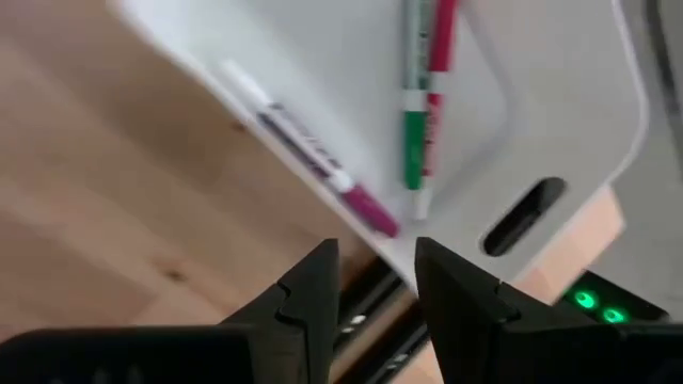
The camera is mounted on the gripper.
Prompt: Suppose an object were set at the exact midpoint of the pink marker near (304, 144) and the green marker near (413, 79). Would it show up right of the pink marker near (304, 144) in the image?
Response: Yes

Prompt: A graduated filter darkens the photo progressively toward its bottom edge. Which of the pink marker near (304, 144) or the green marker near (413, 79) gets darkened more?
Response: The pink marker

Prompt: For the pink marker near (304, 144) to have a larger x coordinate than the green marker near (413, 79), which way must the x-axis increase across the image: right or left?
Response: Left

